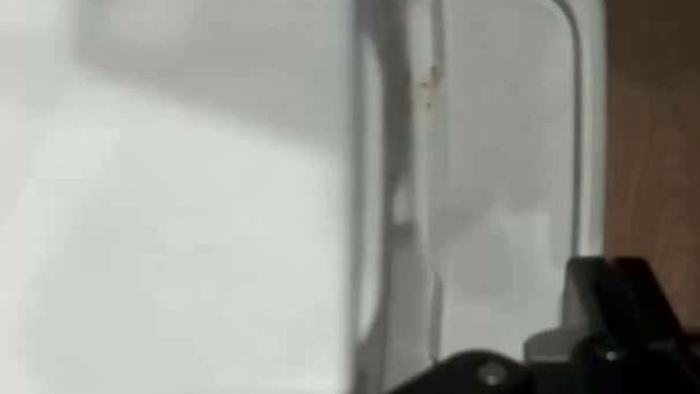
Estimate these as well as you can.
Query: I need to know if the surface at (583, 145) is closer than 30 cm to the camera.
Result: Yep.
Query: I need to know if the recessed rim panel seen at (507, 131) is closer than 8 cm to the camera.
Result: Nope.
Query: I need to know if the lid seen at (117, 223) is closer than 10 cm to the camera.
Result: Nope.
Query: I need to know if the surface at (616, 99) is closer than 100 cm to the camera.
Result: Yep.
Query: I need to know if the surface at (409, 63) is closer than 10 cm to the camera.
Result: Nope.
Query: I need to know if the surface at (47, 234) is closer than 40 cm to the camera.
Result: Yep.
